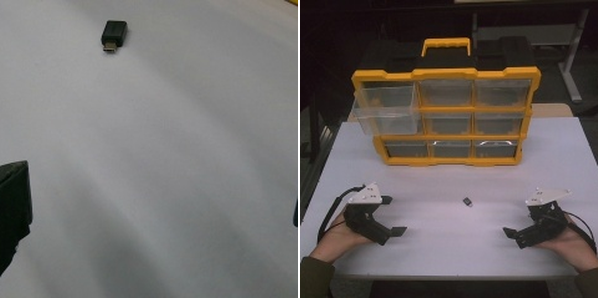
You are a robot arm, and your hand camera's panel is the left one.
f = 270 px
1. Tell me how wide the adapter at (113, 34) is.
1.5 cm
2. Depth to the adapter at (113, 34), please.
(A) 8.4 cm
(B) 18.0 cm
(B) 18.0 cm
